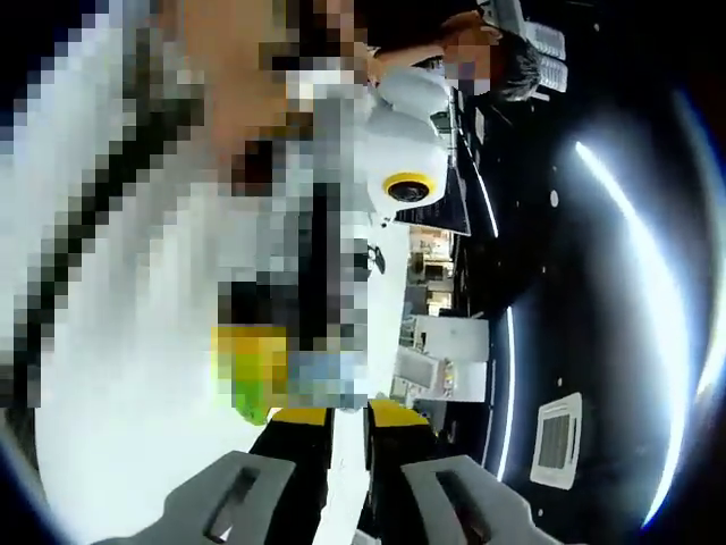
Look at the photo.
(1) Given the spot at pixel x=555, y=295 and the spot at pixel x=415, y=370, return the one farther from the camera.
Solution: The spot at pixel x=555, y=295.
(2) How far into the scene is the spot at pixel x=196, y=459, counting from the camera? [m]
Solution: Approximately 0.13 meters.
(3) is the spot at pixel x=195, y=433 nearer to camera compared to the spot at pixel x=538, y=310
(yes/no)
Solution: Yes.
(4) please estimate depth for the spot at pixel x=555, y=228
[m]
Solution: Approximately 2.13 meters.
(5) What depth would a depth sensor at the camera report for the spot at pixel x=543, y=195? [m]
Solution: Approximately 2.26 meters.
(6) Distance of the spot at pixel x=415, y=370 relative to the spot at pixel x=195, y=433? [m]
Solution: Approximately 1.72 meters.
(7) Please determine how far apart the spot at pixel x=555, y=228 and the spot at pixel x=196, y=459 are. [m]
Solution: Approximately 3.44 meters.
